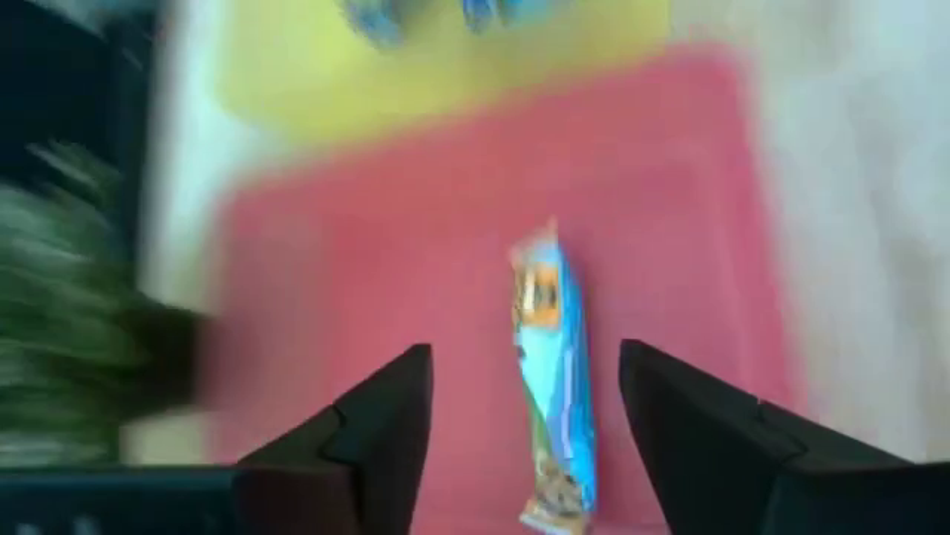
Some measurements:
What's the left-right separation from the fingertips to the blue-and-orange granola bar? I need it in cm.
Right: 1.8 cm.
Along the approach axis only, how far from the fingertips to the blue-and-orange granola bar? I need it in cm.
About 6.7 cm.
